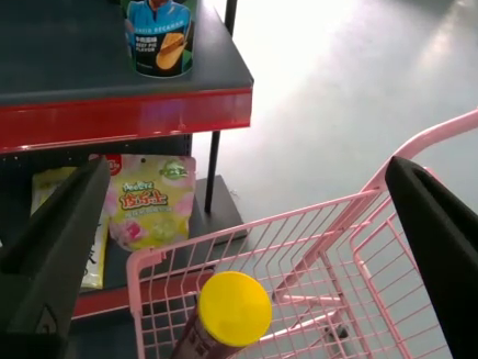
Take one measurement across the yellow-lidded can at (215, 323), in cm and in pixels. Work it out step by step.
Actual span: about 5.8 cm
Opposite edges: (193, 314), (254, 341)
Span in the image = sqrt((254 - 193)^2 + (341 - 314)^2) = 67 px
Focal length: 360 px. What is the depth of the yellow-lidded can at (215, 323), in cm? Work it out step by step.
Distance = focal length * actual span / span in the image = 360 * 5.8 / 67 = 31.2 cm
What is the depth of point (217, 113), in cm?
34.1
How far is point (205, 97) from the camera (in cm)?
33.0
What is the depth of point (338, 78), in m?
2.034
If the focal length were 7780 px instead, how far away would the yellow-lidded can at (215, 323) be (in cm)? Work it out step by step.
Distance = focal length * actual span / span in the image = 7780 * 5.8 / 67 = 673.5 cm
